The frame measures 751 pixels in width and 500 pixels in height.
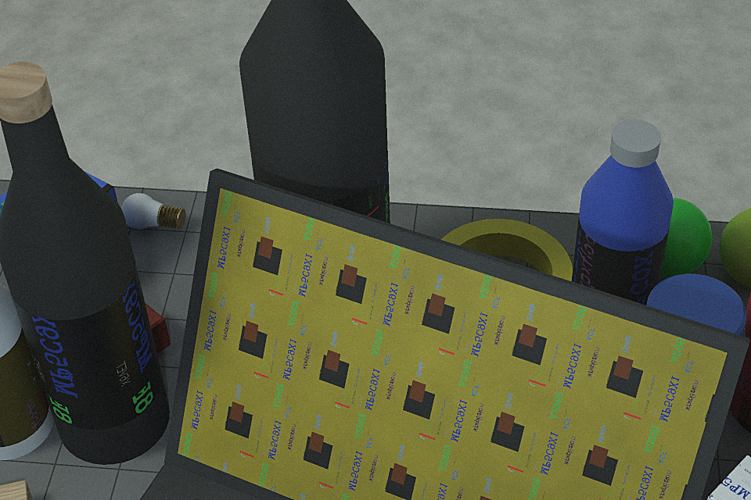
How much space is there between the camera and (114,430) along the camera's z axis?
2.931 feet

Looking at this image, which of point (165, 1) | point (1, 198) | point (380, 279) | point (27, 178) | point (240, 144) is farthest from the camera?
point (165, 1)

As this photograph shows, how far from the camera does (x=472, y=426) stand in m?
0.811

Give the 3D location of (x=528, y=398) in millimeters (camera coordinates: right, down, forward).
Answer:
(88, 85, 792)

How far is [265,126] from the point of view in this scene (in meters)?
0.830

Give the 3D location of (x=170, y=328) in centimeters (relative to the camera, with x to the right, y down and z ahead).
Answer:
(-14.8, 5.7, 99.8)

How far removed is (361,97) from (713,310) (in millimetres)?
239

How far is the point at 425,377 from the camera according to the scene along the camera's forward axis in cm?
81.5

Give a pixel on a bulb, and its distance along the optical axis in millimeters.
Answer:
[151, 212], 1048 millimeters

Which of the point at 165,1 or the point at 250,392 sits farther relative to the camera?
the point at 165,1

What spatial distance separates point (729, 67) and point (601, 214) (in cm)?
175.6

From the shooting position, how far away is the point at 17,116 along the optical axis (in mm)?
723

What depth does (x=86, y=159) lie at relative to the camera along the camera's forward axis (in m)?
2.415

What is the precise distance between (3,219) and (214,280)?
0.448 feet

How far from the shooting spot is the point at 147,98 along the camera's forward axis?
8.269 feet

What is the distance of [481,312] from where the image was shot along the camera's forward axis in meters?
0.790

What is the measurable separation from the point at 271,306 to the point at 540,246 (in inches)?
9.83

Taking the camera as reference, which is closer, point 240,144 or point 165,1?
point 240,144
